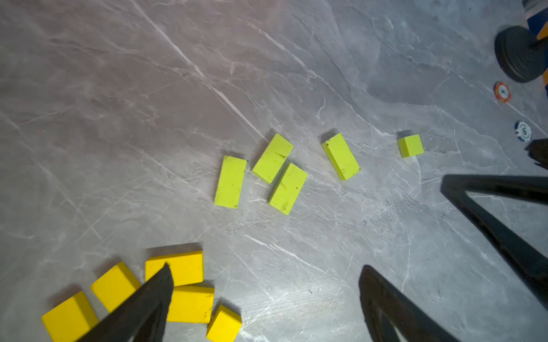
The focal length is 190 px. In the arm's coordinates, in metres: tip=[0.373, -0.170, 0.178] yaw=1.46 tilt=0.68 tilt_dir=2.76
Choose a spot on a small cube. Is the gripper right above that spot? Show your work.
Small cube: pixel (410, 146)
Going straight down, the gripper lands at: (241, 232)
Offset right in the image: about 0.261 m
Offset up in the image: about 0.119 m
Image right, in the arm's axes = (cos(yaw), sin(yaw)) = (cos(1.46), sin(1.46)) = (0.111, 0.994)
Image up, in the arm's axes = (-sin(yaw), cos(yaw)) = (-0.994, 0.111)
Move = offset right * image right + offset up * image up = 0.261 * (0.111, 0.994) + 0.119 * (-0.994, 0.111) = (-0.089, 0.273) m
New position = tip + move = (0.373, -0.170) + (-0.089, 0.273) = (0.284, 0.103) m
Distance to move = sqrt((-0.089)^2 + 0.273^2) = 0.287 m
Lined up (within 0.02 m)? 0.287 >= 0.02, so no
